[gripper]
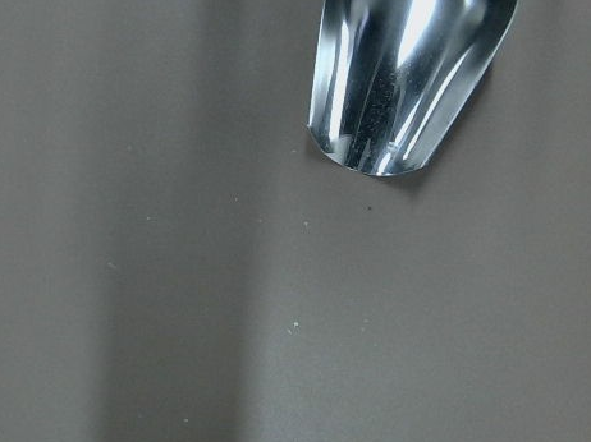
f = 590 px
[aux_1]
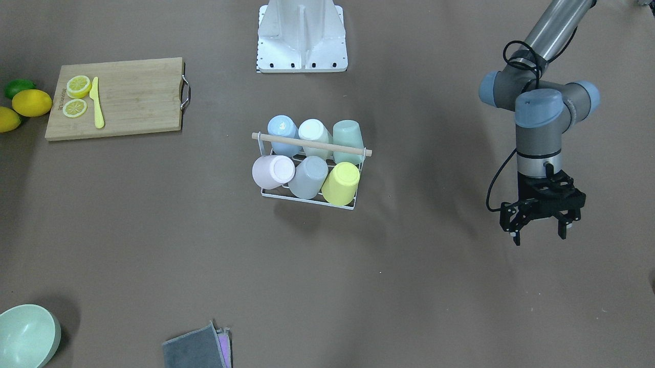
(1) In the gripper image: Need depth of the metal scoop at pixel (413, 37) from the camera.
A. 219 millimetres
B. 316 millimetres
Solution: B
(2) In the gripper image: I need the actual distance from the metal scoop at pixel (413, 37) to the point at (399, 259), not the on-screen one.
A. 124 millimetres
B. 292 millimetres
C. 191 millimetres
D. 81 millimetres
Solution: A
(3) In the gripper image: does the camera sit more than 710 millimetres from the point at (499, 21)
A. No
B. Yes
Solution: A
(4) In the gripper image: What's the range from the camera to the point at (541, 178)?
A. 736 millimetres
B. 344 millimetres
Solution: B
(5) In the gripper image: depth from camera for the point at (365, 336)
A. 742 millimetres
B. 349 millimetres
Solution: B
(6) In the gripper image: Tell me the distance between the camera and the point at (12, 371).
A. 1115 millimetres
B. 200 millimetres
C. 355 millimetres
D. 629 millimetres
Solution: C
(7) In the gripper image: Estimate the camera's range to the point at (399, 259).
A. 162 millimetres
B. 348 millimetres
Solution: B
